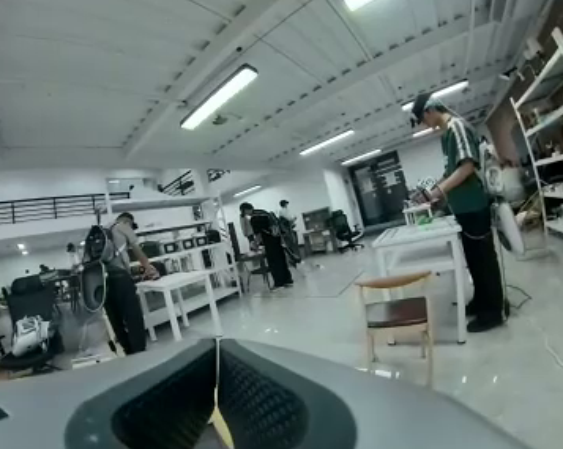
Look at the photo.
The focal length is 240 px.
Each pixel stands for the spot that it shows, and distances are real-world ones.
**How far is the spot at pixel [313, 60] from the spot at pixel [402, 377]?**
Looks like 326.3cm.

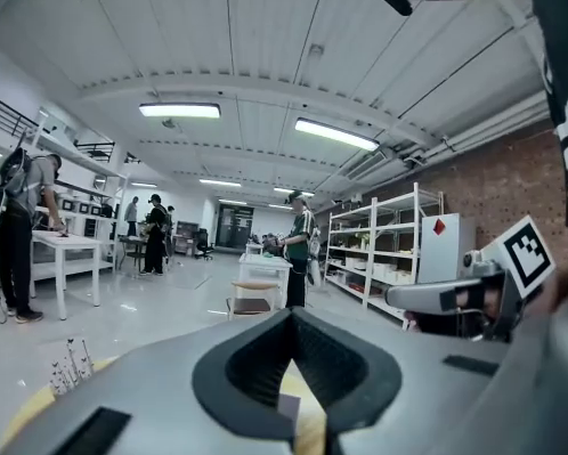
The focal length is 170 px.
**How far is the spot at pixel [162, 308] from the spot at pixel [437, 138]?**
Looks like 480.1cm.

